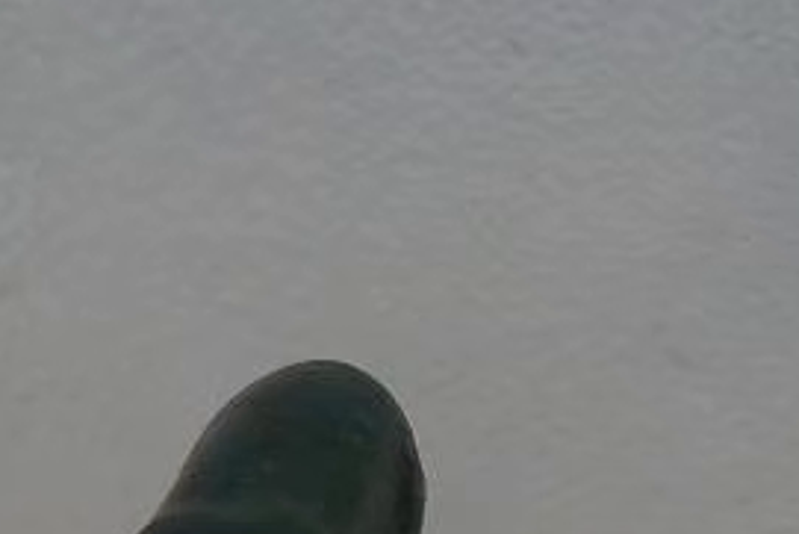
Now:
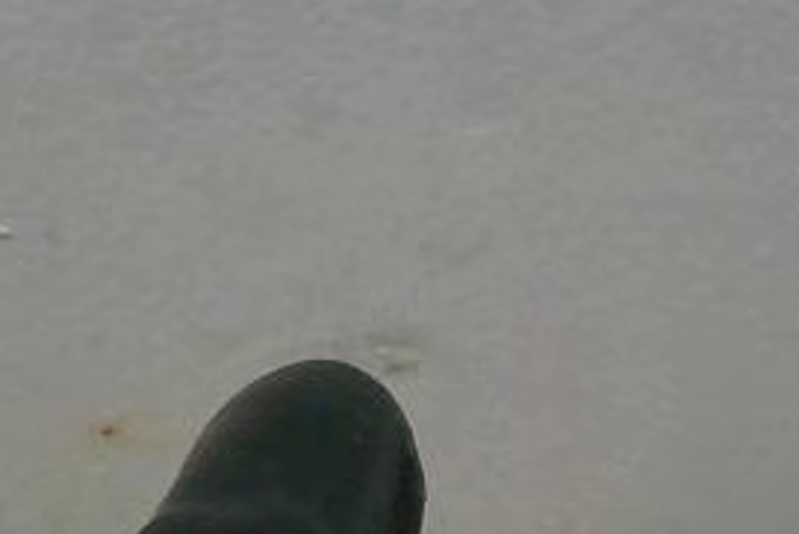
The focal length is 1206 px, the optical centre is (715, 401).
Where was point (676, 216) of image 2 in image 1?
[206, 257]
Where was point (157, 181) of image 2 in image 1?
out of view
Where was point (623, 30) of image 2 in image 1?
[124, 82]
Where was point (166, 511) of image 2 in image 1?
on the gripper
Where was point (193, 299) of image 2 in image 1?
out of view
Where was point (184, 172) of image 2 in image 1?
out of view
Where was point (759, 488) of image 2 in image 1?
hidden
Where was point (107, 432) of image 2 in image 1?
out of view
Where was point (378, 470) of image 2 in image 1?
on the gripper
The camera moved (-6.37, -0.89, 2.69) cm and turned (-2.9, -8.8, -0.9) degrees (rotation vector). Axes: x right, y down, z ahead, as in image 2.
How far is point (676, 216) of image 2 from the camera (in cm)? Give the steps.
Match in image 1: (206, 257)
Lens distortion: small
Corrected for the turn = (206, 257) rotated by (2.9, 8.8, 0.9) degrees = (412, 197)
Parallax in x = 412 − 676 = -264 px
Pixels from centre = 412 − 715 = -303 px
Depth = (focal length × move right − pixels from centre × move ahead) ÷ parallax = (1206 × (-6.37) − (-303) × 2.69) ÷ (-264) = (-7682.22 − (-815.07)) ÷ (-264) = -6867.15 ÷ (-264) = 26.0 cm
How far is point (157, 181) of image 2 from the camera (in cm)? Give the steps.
Match in image 1: out of view, so can't triangulate
Estimated depth ≈ 24.7 cm
